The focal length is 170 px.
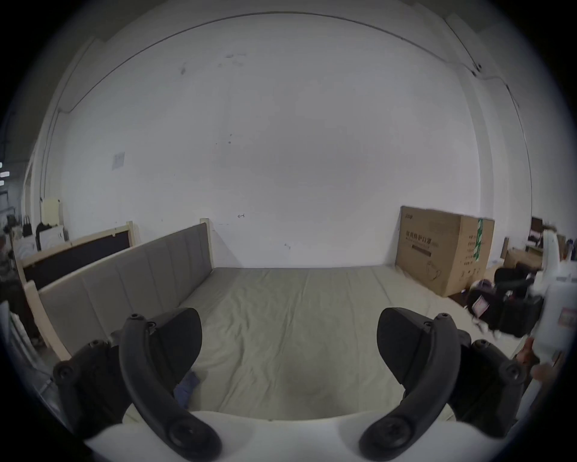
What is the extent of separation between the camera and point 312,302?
2.654 feet

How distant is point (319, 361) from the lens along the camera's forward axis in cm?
45.7

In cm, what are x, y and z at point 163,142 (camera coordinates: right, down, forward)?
(-105.2, -75.0, 105.3)

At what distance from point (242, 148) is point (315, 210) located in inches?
27.06

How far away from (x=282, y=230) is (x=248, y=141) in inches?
27.09

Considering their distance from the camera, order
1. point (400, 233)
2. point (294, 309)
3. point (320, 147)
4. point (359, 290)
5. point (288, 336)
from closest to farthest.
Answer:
point (288, 336), point (294, 309), point (359, 290), point (320, 147), point (400, 233)

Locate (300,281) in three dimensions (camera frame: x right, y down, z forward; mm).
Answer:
(74, 309, 1036)

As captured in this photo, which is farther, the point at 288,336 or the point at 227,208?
the point at 227,208

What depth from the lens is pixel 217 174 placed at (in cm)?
112.7

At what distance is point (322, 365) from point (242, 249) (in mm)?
968

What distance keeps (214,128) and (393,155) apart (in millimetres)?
1400

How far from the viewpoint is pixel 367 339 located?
20.96 inches

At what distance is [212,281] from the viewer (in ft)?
3.314

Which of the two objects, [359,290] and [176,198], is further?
[176,198]

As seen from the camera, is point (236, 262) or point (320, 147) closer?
point (320, 147)

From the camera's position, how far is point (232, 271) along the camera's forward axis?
3.850ft

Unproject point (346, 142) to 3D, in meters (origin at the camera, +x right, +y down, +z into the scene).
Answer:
(0.422, -0.653, 1.093)

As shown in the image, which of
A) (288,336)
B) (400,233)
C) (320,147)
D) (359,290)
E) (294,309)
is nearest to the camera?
(288,336)

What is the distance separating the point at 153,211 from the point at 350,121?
175.5 centimetres

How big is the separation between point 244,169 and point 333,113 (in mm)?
783

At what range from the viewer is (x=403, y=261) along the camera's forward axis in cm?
116.0

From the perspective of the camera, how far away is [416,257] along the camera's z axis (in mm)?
1004

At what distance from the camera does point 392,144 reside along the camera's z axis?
1085 mm
